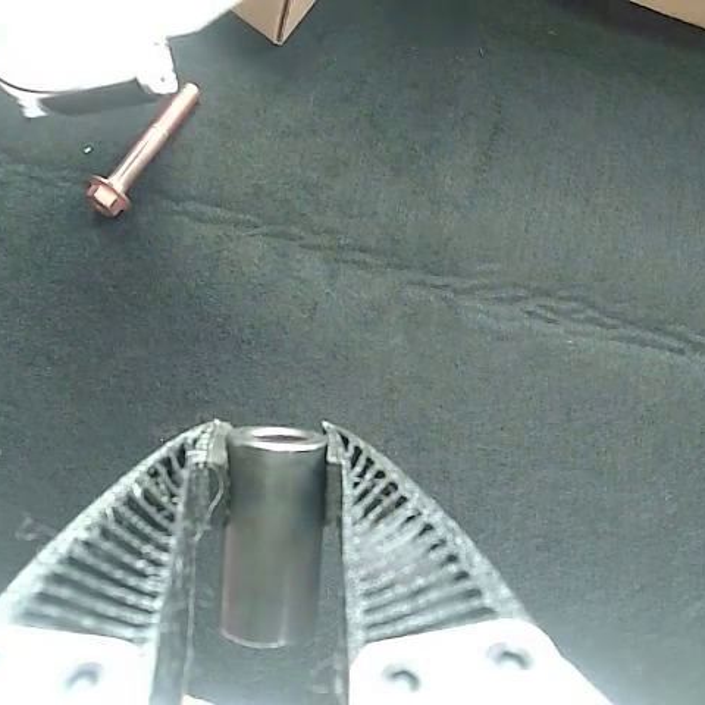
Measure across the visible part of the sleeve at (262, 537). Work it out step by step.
True size ≈ 2.0 cm
Edges: (225, 536), (322, 540)
Size in the image = √((322 − 225)² + (540 − 536)²) = 97 px
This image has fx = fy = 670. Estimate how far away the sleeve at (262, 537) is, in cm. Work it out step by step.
Distance from the camera = focal length × true size / size in the image = 670 × 2.0 / 97 = 13.8 cm
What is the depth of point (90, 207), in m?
0.319
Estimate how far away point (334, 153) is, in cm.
34.4
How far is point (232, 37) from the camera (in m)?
0.345
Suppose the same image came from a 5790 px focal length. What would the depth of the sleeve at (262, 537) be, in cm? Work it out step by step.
Distance from the camera = focal length × true size / size in the image = 5790 × 2.0 / 97 = 119.4 cm
